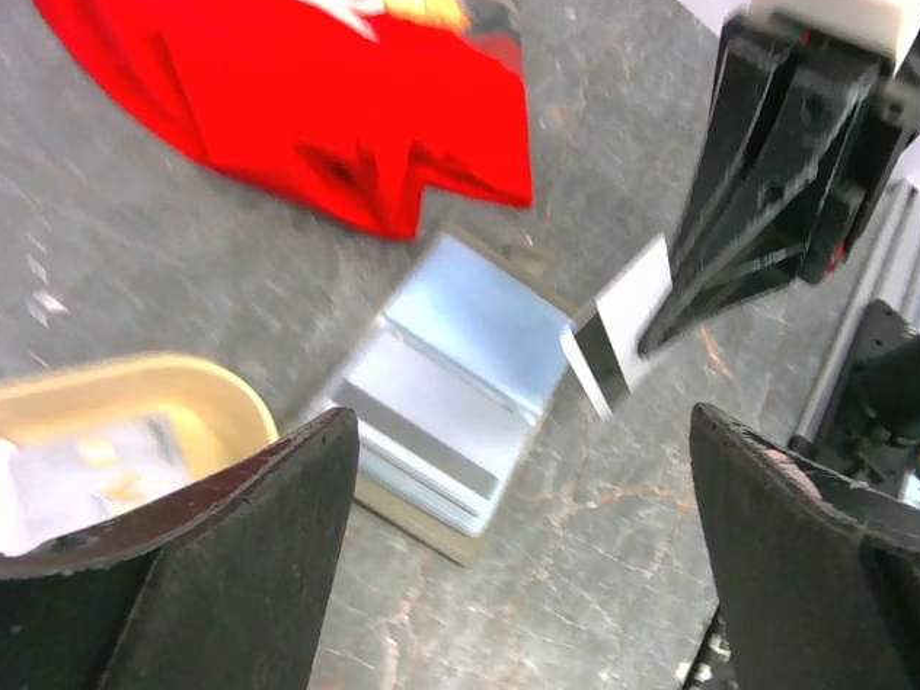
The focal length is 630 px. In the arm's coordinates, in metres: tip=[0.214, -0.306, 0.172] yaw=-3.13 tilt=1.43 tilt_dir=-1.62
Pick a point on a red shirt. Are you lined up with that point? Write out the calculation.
Red shirt: at (187, 60)
Where the gripper would land if it went straight down: (390, 556)
Gap right in the image ≈ -0.130 m
Gap up in the image ≈ 0.211 m
Image right, in the arm's axes = (cos(yaw), sin(yaw)) = (cos(-3.13), sin(-3.13)) = (-1.000, -0.012)
Image up, in the arm's axes = (-sin(yaw), cos(yaw)) = (0.012, -1.000)
Move = gap right × image right + gap up × image up = -0.130 × (-1.000, -0.012) + 0.211 × (0.012, -1.000) = (0.133, -0.209) m
Target = tip + move = (0.214, -0.306) + (0.133, -0.209) = (0.347, -0.515) m
Distance to move = √(0.133² + (-0.209)²) = 0.248 m
Lined up (within 0.02 m)? 0.248 ≥ 0.02, so no
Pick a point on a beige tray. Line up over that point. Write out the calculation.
Beige tray: at (37, 409)
Where the gripper would land if it went straight down: (390, 556)
Gap right in the image ≈ -0.138 m
Gap up in the image ≈ 0.035 m
Image right, in the arm's axes = (cos(yaw), sin(yaw)) = (cos(-3.13), sin(-3.13)) = (-1.000, -0.012)
Image up, in the arm's axes = (-sin(yaw), cos(yaw)) = (0.012, -1.000)
Move = gap right × image right + gap up × image up = -0.138 × (-1.000, -0.012) + 0.035 × (0.012, -1.000) = (0.138, -0.033) m
Target = tip + move = (0.214, -0.306) + (0.138, -0.033) = (0.352, -0.339) m
Distance to move = √(0.138² + (-0.033)²) = 0.142 m
Lined up before moving (within 0.02 m)? 0.142 ≥ 0.02, so no
